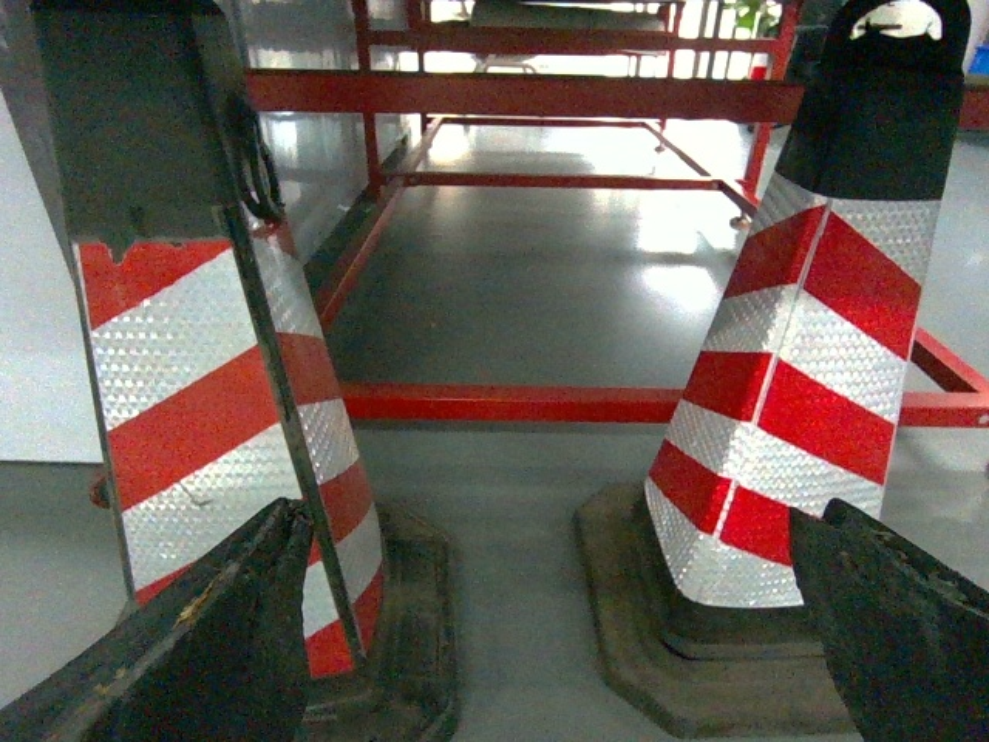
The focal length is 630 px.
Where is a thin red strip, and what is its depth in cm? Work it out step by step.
Position in the image: (805, 413)
Opposite edges: (814, 455), (843, 397)
Size in the image = √((843 - 814)² + (455 - 397)²) = 65 px
Actual size ≈ 5.9 cm
Distance = focal length · actual size / size in the image = 630 · 5.9 / 65 = 57.2 cm
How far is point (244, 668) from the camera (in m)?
0.077
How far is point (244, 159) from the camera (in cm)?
39.7
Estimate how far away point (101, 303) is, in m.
0.397
